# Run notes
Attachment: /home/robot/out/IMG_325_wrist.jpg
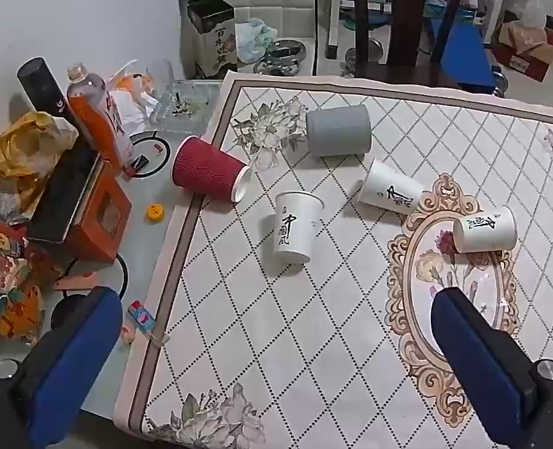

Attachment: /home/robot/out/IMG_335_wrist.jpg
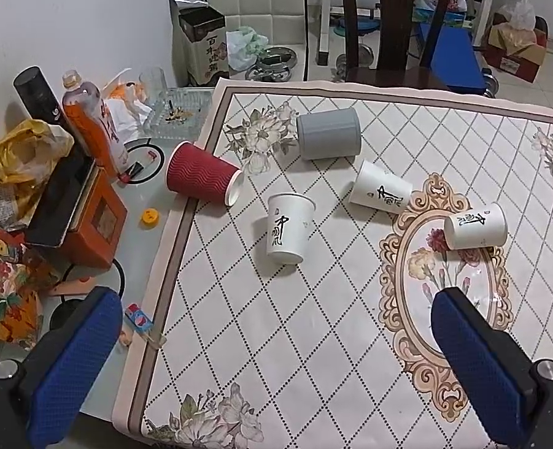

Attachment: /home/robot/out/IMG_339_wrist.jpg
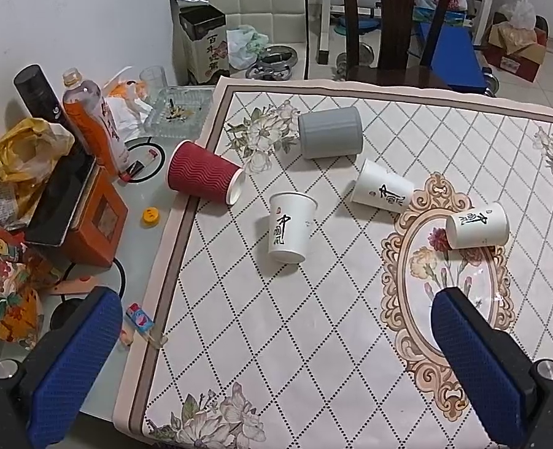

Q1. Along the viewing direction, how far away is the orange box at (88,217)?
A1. 19.8 in.

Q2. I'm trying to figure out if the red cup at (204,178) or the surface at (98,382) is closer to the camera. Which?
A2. The surface at (98,382).

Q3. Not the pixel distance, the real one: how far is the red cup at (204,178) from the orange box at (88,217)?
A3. 7.5 in.

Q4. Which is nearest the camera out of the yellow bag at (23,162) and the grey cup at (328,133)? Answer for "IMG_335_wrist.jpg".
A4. The yellow bag.

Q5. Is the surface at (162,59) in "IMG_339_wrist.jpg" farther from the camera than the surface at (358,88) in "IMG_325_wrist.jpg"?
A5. Yes.

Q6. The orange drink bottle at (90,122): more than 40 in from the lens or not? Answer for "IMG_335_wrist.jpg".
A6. No.

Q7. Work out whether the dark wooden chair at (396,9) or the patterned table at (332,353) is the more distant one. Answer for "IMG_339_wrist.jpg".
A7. The dark wooden chair.

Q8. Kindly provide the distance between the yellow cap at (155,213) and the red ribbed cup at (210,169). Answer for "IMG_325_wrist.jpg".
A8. 5.0 in.

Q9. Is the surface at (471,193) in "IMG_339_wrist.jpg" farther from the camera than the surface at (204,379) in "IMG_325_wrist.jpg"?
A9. Yes.

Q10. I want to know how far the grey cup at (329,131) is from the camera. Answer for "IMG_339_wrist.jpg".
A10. 23.8 in.

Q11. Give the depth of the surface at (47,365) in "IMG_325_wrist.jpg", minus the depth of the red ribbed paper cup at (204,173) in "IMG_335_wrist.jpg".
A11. -19.9 in.

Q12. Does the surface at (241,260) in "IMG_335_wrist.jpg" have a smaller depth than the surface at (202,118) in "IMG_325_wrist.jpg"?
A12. Yes.

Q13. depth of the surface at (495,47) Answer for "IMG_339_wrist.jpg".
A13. 72.4 in.

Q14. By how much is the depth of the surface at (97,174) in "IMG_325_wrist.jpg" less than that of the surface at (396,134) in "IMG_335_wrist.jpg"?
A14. 7.2 in.

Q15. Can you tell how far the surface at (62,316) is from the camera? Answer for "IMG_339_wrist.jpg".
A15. 20.0 in.

